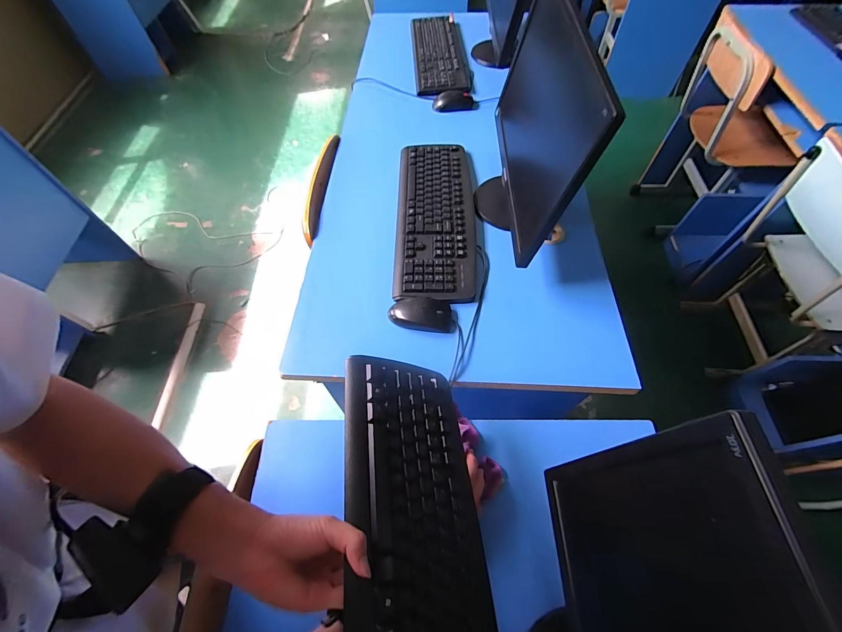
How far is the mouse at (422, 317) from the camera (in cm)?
63.7
